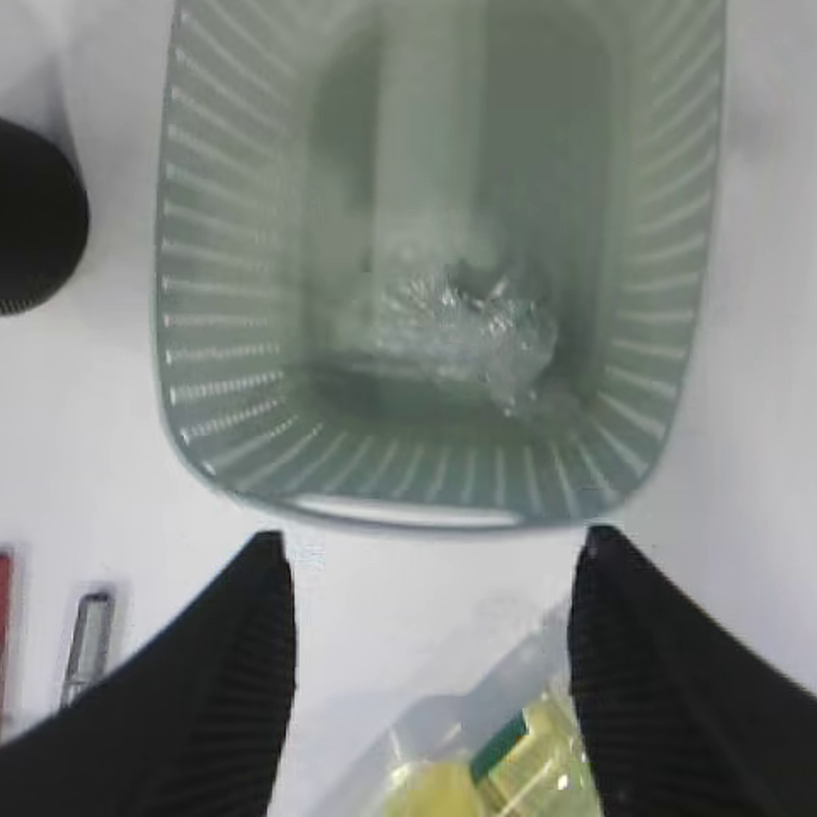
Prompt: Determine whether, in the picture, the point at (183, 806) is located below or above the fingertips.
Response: below

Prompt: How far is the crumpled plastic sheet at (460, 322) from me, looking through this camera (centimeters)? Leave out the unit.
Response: 27.8

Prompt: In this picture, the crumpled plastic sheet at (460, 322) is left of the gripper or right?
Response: right

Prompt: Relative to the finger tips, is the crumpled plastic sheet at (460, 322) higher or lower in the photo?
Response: higher

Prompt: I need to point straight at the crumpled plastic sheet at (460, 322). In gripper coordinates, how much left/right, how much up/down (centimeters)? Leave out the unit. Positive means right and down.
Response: [1.3, 2.5]

